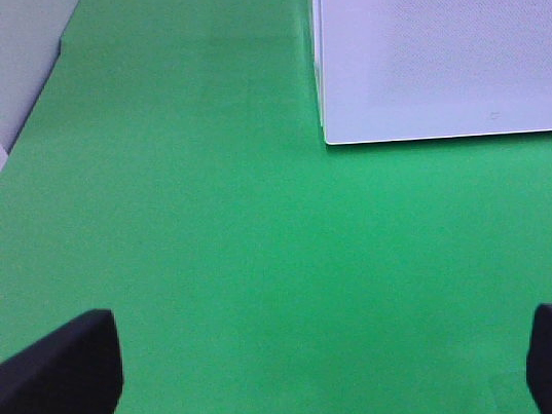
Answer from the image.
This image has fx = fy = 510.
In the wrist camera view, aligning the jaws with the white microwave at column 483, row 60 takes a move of 14.7 centimetres right and 3.7 centimetres up.
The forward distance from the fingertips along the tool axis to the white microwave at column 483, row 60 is 37.8 centimetres.
